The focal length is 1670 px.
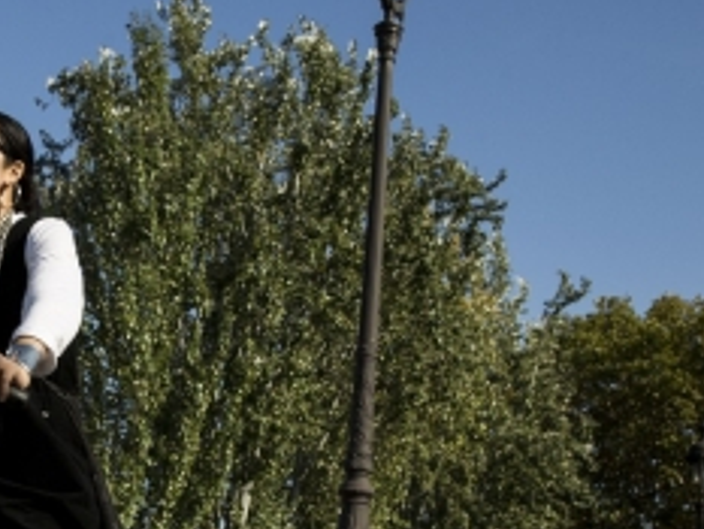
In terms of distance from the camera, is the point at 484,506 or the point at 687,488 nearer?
the point at 484,506

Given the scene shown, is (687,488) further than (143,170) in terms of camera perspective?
Yes

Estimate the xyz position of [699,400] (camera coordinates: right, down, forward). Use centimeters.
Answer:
(947, 376, 4701)

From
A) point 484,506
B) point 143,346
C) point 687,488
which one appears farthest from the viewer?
point 687,488

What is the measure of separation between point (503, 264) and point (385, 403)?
290 inches

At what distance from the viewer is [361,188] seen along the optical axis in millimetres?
32730

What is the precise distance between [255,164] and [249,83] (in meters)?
1.93

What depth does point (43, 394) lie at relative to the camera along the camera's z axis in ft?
13.0

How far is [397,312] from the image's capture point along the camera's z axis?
3391 cm

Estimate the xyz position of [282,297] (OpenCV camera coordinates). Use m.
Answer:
(-1.31, 0.62, 31.65)

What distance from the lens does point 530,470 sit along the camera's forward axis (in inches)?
1573

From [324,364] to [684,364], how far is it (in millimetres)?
17188

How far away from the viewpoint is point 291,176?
33.4 m

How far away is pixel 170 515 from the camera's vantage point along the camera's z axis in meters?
30.5

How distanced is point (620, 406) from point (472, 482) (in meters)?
10.5

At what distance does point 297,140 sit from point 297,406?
212 inches

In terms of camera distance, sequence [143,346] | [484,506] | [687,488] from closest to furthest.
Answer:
[143,346] < [484,506] < [687,488]

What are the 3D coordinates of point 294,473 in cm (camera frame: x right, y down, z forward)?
(-116, 424, 3402)

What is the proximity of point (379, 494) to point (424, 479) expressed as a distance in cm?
148

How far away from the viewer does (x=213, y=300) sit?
31822 millimetres

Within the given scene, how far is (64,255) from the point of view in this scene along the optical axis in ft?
13.4

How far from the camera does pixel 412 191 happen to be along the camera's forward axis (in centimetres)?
3423
